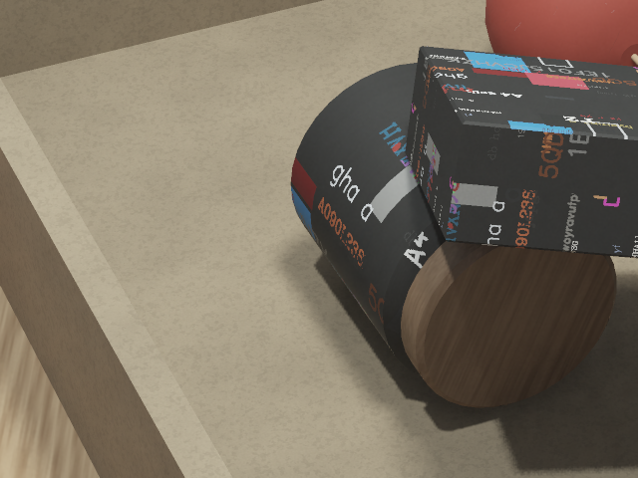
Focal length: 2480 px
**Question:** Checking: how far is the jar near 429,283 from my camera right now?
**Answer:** Somewhere near 29.8 inches.

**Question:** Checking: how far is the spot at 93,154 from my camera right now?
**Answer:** Somewhere near 36.1 inches.

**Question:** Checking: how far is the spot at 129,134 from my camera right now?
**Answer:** Somewhere near 36.5 inches.

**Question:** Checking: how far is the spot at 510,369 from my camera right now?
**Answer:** Somewhere near 30.9 inches.

